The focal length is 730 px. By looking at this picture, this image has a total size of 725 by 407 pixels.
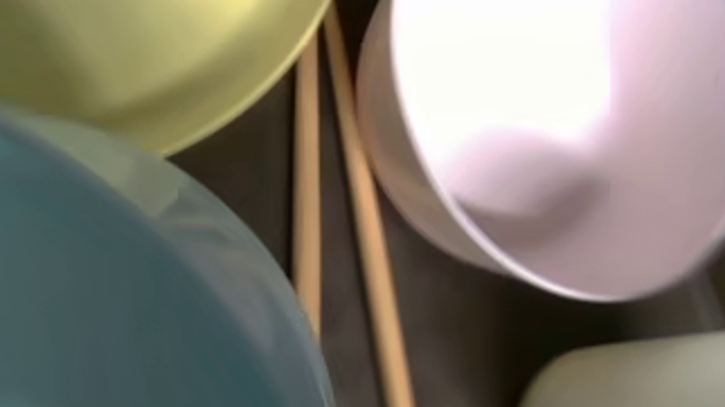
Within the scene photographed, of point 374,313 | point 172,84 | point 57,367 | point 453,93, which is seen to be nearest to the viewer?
point 57,367

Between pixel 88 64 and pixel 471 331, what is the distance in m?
0.131

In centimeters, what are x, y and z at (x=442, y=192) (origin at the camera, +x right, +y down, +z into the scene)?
(1.8, -0.2, 16.5)

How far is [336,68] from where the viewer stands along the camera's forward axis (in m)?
0.209

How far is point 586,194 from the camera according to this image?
0.232 meters

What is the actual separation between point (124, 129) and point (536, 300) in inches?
5.34

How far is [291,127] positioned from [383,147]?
3.2 centimetres

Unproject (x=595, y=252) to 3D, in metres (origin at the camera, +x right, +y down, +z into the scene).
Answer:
(0.066, 0.014, 0.210)

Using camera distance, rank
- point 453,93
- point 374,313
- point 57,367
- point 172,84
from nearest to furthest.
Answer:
point 57,367, point 172,84, point 374,313, point 453,93

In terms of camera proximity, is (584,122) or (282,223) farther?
(584,122)

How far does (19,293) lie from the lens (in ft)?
0.385

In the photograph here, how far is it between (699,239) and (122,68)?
15.7 centimetres

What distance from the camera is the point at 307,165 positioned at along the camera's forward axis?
0.202m

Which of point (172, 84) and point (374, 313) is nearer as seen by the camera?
point (172, 84)

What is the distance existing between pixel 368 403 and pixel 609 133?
0.114 meters

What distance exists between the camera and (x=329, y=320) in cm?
20.2

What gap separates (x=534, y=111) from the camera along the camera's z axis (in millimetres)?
240

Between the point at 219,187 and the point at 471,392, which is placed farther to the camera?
the point at 471,392

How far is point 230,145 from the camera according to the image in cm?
19.6

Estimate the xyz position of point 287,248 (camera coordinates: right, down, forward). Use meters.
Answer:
(-0.021, 0.012, 0.199)

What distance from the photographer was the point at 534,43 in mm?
241

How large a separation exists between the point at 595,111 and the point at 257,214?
0.116m

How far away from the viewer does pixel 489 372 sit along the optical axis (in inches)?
8.74
